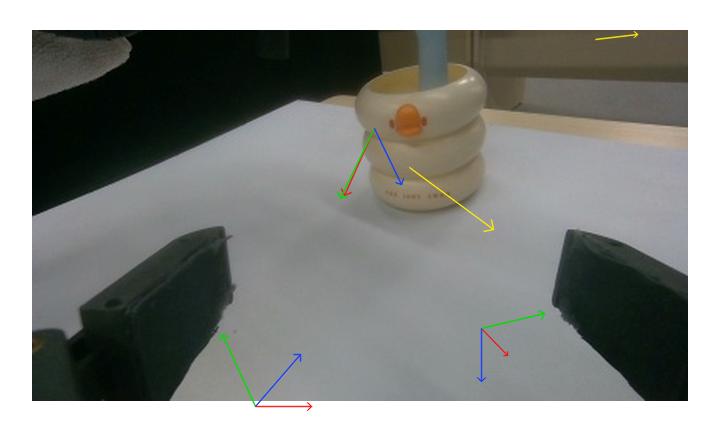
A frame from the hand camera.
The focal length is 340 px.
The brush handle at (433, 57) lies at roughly 24 cm from the camera.
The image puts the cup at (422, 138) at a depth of 24 cm.
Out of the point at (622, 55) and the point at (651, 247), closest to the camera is the point at (651, 247).
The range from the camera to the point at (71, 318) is 26 cm.
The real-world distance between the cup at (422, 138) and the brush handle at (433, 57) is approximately 6 cm.
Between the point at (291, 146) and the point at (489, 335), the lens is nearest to the point at (489, 335).
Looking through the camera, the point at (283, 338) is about 21 cm away.
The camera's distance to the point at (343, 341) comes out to 20 cm.
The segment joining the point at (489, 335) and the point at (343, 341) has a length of 8 cm.
